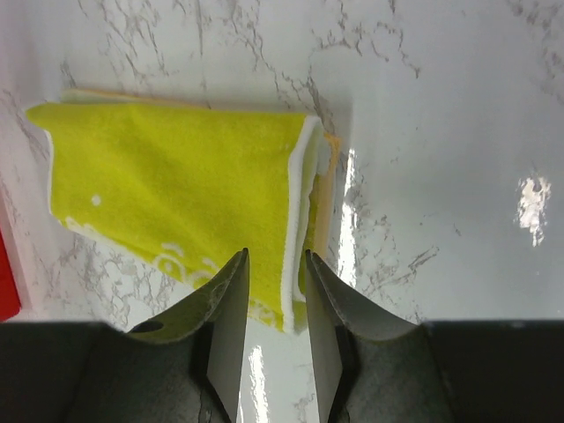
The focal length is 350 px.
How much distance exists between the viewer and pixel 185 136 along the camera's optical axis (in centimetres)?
20.5

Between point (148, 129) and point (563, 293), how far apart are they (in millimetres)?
239

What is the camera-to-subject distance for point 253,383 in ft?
0.878

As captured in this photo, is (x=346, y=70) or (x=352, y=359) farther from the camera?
(x=346, y=70)

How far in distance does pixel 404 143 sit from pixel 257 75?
92 millimetres

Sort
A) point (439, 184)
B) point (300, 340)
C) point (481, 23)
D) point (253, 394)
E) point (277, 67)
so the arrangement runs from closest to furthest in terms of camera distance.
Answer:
point (481, 23)
point (439, 184)
point (277, 67)
point (300, 340)
point (253, 394)

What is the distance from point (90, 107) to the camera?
0.797ft

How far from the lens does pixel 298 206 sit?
0.561 feet

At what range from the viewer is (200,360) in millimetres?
61

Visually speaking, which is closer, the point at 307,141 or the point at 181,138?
the point at 307,141

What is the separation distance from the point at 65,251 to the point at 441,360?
413 mm

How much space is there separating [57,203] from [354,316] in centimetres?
29.4

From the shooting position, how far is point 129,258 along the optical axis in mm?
308

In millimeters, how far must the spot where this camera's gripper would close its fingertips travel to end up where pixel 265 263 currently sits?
48

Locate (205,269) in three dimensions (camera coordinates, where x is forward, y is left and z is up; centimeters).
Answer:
(23.5, 5.1, -3.9)

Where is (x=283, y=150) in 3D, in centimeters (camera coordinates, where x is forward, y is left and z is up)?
(16.9, -0.1, 3.0)

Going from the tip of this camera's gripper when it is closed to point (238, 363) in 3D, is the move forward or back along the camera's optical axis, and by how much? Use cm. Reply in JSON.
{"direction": "back", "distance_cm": 3.7}

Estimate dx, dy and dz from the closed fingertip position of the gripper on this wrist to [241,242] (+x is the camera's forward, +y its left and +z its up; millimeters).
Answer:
(56, 21, 3)

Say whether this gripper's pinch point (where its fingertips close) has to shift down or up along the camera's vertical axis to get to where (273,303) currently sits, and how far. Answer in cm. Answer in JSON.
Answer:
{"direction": "down", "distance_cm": 3.2}

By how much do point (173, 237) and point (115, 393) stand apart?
0.214m

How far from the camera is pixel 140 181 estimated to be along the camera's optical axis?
0.760 feet

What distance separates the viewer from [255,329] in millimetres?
251

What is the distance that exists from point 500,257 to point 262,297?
0.125 meters

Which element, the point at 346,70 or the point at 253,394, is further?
the point at 253,394

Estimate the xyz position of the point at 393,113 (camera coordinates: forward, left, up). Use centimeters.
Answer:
(16.7, -5.5, 4.8)

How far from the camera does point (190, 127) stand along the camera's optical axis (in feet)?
0.658

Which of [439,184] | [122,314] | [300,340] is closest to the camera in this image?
[439,184]
